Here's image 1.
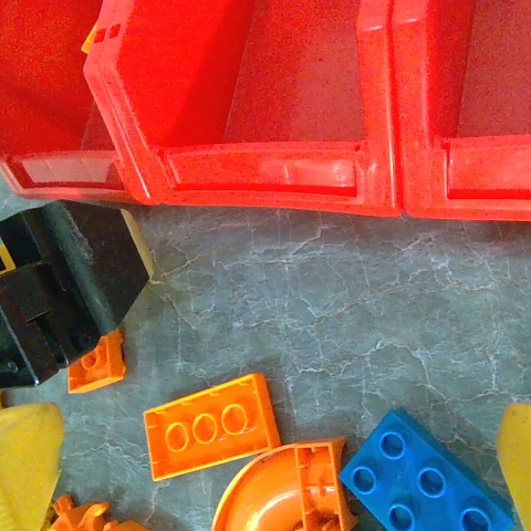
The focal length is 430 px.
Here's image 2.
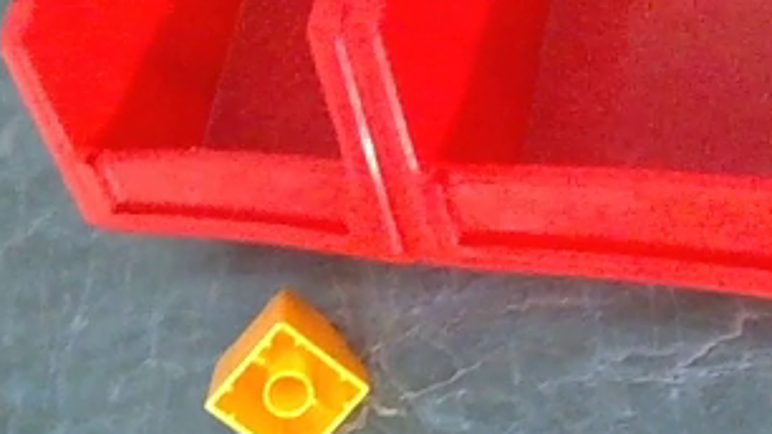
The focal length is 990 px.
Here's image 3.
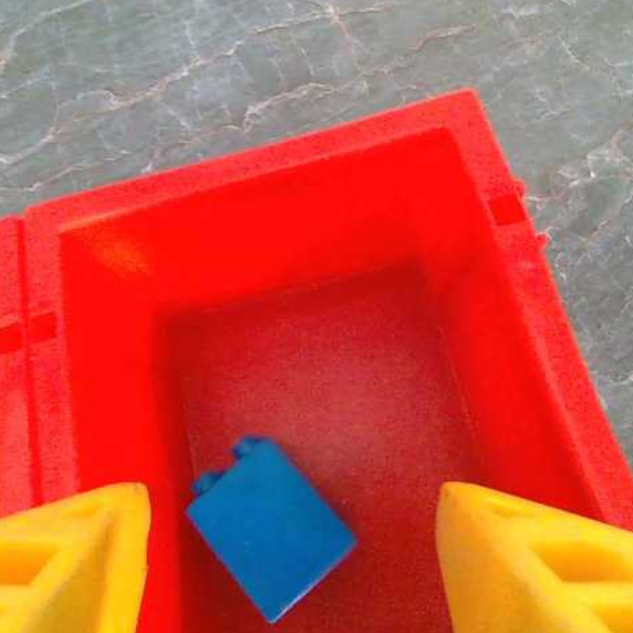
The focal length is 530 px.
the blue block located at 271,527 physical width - 0.039 m.
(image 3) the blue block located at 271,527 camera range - 0.145 m.
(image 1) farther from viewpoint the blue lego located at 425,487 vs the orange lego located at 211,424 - The orange lego.
